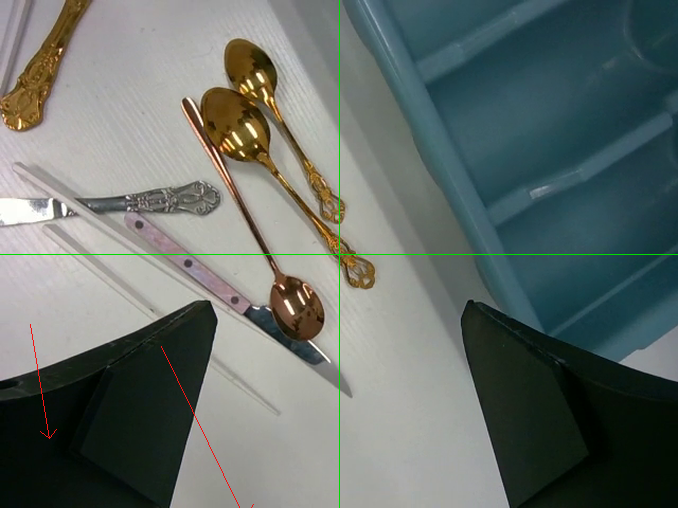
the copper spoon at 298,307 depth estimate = 32.6 cm
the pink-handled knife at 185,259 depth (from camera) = 32.4 cm
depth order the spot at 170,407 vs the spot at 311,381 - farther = the spot at 311,381
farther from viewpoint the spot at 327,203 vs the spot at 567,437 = the spot at 327,203
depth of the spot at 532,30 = 33.8 cm
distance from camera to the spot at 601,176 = 38.0 cm
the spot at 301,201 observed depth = 33.6 cm
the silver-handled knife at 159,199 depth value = 31.7 cm
